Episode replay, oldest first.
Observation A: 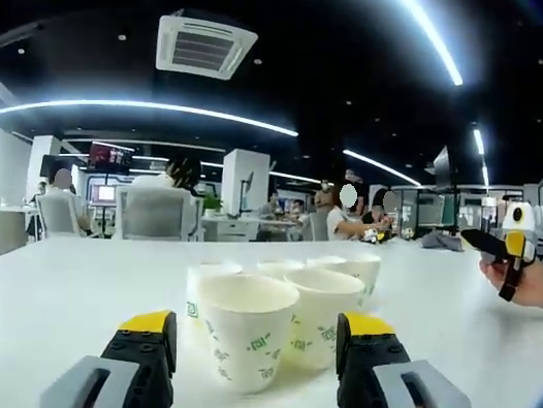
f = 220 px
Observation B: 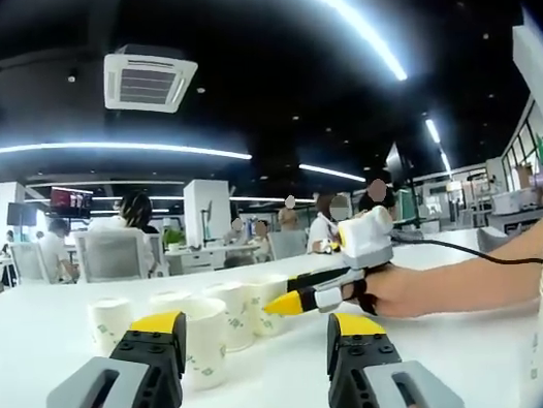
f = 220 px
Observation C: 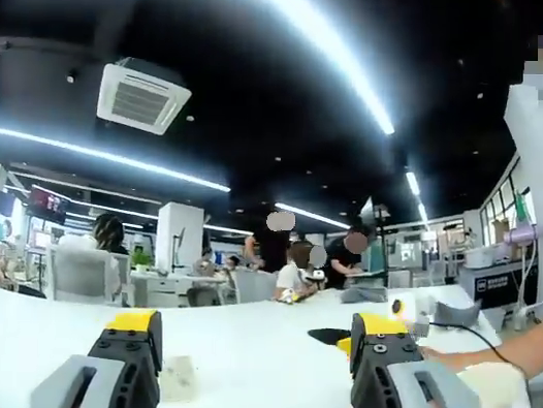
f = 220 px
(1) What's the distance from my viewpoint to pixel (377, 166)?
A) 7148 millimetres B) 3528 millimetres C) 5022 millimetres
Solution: B
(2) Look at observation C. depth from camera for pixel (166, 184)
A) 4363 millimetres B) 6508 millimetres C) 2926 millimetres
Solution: A
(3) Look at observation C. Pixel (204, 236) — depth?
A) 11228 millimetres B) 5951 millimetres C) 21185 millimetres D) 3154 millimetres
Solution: B
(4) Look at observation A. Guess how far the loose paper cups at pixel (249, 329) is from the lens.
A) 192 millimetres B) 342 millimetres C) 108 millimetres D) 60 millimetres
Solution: C
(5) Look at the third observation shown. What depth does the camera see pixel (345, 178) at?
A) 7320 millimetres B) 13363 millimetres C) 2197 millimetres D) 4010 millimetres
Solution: D
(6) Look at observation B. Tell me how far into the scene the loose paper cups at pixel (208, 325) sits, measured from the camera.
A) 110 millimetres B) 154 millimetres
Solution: B
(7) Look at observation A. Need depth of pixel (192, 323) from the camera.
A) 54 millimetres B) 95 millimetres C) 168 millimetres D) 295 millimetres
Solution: C
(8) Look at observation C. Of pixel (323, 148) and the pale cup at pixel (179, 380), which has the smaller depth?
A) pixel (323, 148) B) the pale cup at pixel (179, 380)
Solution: B
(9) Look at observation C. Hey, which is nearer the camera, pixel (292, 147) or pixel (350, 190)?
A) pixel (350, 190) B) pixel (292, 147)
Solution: B
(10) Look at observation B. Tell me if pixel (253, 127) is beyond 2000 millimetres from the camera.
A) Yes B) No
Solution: A
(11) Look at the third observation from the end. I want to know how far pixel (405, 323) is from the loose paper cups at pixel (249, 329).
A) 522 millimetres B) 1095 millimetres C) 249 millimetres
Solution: C
